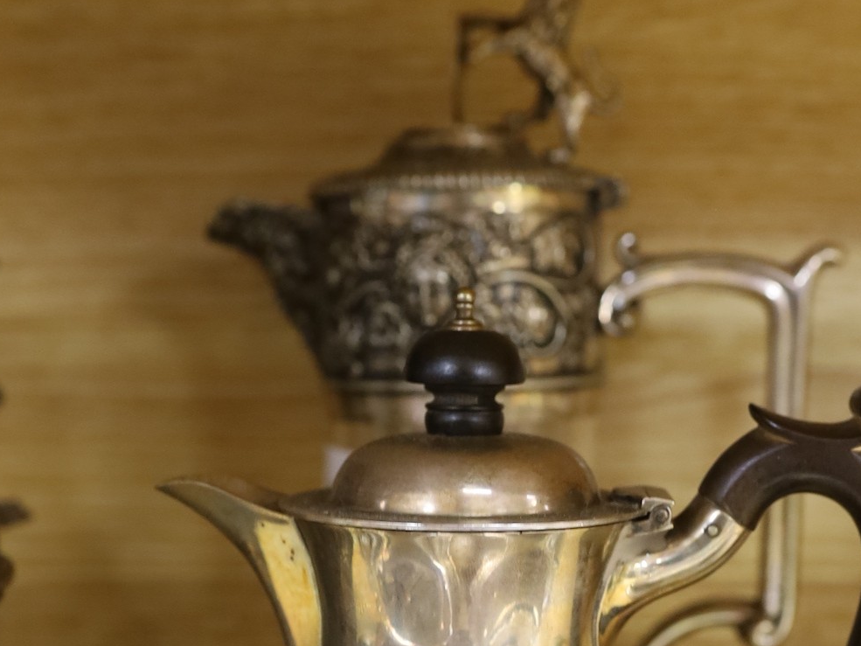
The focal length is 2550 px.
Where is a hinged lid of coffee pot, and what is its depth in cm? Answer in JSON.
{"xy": [464, 448], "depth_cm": 55.2}
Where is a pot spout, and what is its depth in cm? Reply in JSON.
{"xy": [271, 569], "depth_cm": 57.9}
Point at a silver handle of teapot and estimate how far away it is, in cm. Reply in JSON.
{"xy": [777, 397], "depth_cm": 69.8}
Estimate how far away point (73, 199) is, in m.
0.788
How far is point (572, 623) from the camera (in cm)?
56.4
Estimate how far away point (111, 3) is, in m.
0.773
